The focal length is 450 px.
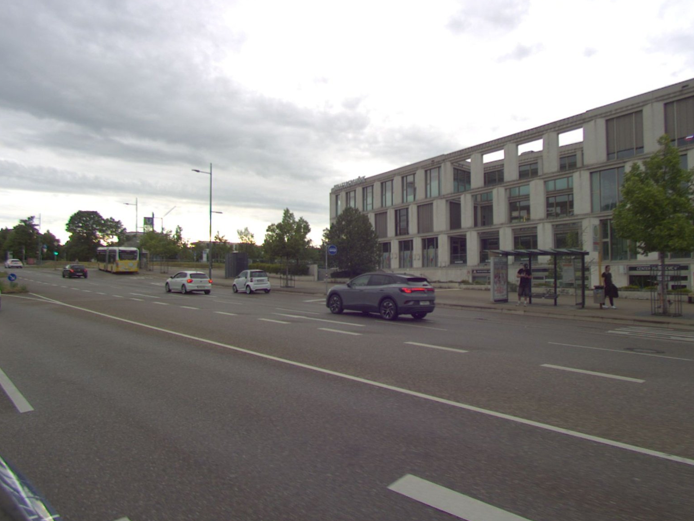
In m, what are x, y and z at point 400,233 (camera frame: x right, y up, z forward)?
(6.84, 3.27, 56.40)

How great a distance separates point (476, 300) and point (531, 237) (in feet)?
101

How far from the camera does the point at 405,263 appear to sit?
55.8 m

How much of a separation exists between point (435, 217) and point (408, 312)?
37.8 m

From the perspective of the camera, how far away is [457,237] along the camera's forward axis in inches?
2026

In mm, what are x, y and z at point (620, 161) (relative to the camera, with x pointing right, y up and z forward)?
(21557, 7579, 34228)

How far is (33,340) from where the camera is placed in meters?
9.53

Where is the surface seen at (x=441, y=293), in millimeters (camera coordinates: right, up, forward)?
(3046, -1018, 14320)

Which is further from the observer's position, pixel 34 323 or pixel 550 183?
pixel 550 183

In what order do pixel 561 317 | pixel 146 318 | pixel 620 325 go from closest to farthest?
pixel 146 318
pixel 620 325
pixel 561 317

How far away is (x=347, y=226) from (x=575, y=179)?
795 inches

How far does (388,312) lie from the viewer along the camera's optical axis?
1520cm

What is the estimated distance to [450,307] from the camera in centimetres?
1462

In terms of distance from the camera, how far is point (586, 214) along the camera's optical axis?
119ft

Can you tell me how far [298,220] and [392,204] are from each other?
26.0 m

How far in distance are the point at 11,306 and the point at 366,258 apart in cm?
2709

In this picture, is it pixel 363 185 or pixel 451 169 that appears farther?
pixel 363 185

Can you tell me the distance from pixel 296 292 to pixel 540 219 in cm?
2403

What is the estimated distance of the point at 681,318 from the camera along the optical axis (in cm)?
1461

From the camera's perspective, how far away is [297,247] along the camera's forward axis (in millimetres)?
32766

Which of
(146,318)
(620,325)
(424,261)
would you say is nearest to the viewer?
(146,318)

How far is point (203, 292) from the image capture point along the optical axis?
28.3 meters

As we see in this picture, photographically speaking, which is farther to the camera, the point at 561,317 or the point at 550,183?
the point at 550,183
